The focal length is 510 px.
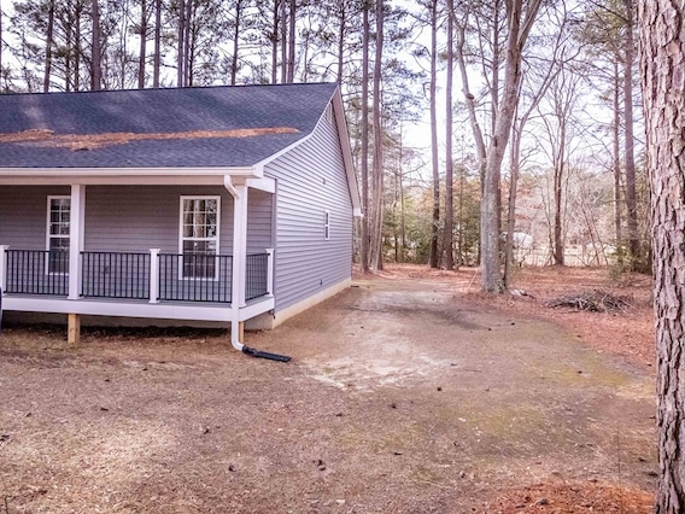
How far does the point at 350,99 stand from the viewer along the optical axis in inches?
940

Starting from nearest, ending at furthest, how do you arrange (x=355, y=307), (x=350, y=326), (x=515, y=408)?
(x=515, y=408) < (x=350, y=326) < (x=355, y=307)

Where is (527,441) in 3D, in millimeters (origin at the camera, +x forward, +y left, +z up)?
(4368, -1577, -1569)

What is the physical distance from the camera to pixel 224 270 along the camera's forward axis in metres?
9.02

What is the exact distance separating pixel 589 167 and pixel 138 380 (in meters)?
25.3

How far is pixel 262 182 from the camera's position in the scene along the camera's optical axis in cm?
839

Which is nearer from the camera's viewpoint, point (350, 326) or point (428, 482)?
point (428, 482)

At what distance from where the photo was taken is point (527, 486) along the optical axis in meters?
3.46

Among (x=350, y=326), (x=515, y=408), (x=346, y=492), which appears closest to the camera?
(x=346, y=492)

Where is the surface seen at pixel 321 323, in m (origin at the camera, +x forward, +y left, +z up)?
(9.95, 0.42, -1.32)

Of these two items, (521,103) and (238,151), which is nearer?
(238,151)

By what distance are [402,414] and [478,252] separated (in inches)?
870

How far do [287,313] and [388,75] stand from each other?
15938mm

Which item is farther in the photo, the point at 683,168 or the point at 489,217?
the point at 489,217

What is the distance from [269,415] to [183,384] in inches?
60.1

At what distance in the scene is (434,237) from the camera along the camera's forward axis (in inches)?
948

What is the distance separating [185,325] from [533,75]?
16.3m

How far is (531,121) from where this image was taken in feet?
79.2

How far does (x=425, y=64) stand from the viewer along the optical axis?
22784mm

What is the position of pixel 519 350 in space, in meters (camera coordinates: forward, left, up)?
(7.94, -2.74, -1.45)

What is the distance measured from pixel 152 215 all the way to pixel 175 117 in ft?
8.96

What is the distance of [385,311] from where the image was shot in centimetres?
1162

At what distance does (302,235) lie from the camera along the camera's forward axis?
11.3 metres
